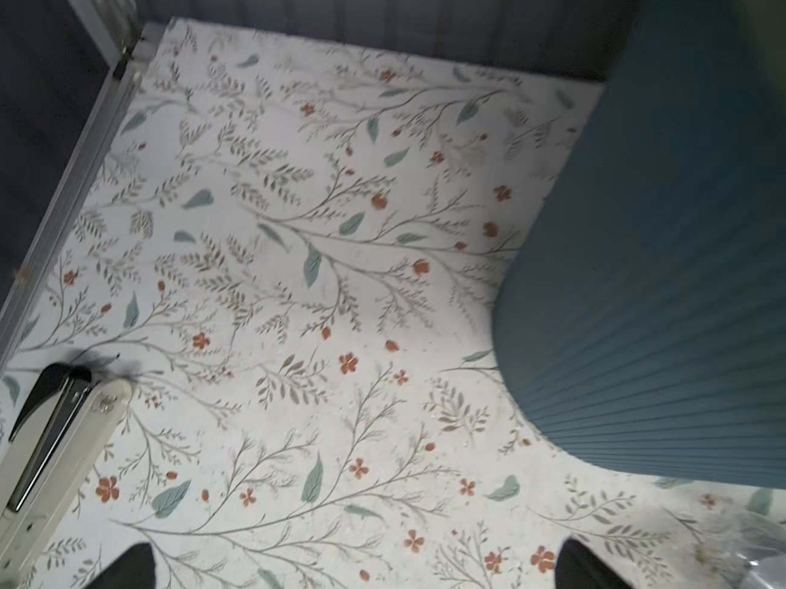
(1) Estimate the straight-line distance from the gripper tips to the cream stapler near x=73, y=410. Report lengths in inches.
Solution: 11.9
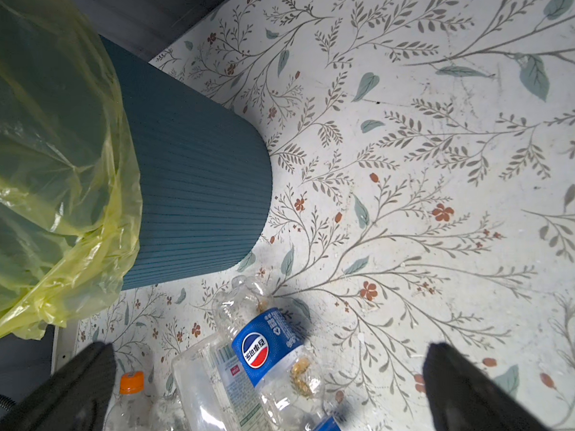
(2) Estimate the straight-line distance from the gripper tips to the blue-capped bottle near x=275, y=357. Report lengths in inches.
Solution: 8.2
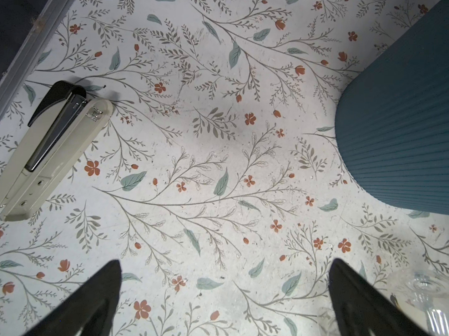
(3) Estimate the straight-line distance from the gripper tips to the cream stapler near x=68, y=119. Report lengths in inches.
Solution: 9.7
